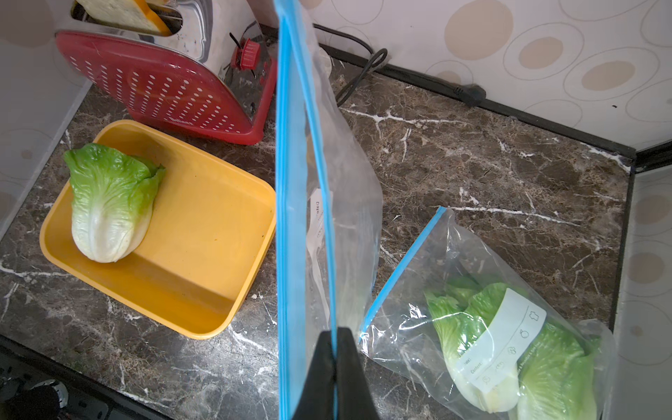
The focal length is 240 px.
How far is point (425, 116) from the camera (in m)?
0.486
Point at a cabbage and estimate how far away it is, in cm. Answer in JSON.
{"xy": [115, 181], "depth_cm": 37.0}
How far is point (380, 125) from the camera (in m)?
0.483
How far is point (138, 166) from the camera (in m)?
0.385
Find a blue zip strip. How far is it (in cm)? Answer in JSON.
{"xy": [428, 229], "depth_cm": 40.5}
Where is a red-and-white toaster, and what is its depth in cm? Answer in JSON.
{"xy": [192, 82], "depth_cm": 31.9}
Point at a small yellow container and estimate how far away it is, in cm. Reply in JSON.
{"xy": [185, 277], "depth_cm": 43.2}
